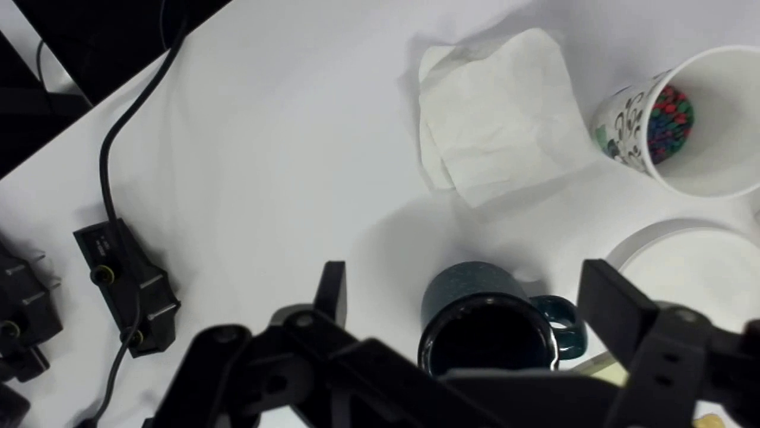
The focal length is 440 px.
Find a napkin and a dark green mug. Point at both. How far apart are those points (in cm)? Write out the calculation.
Napkin: at (504, 113), depth ~ 36.1 cm
Dark green mug: at (463, 285), depth ~ 33.8 cm
Difference in the image plane ~ 14.4 cm
Depth difference = 36.1 - 33.8 = 2.3 cm
Distance = sqrt(difference in the image plane**2 + depth difference**2) = sqrt(14.4**2 + 2.3**2) = 14.6 cm
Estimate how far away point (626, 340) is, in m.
0.13
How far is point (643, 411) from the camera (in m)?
0.07
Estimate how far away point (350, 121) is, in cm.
38.0
